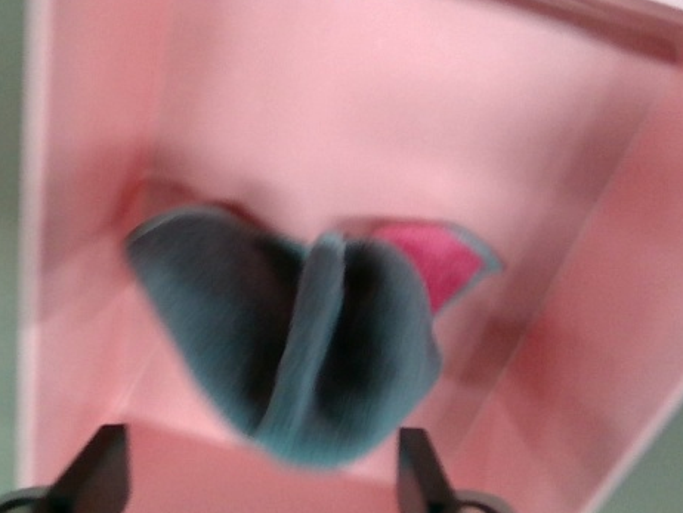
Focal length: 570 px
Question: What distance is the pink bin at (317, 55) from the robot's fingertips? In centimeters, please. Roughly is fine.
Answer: 17 centimetres.

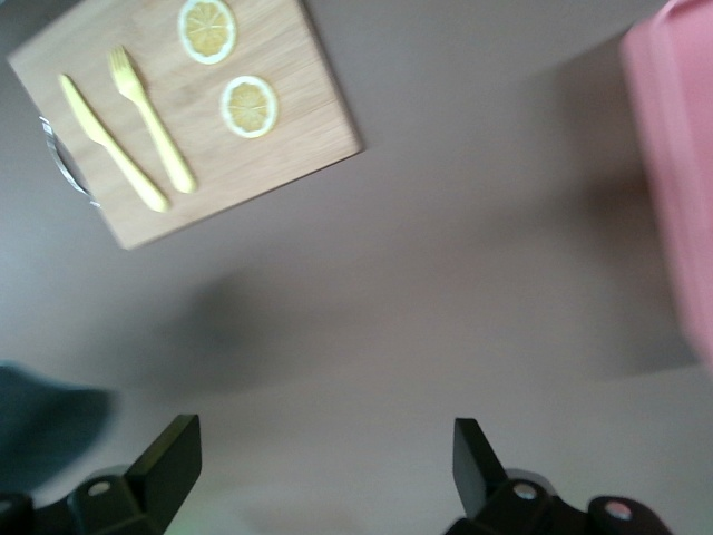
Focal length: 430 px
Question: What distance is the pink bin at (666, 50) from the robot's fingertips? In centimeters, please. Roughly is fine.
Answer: 40 centimetres.

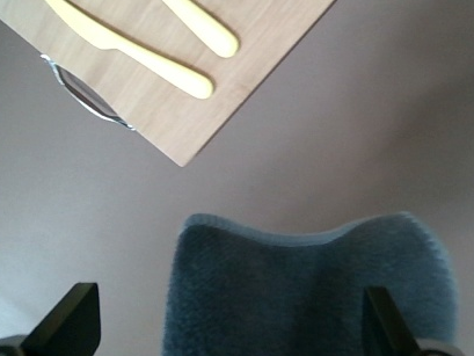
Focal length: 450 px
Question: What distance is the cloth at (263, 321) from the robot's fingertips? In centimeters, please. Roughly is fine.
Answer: 3 centimetres.

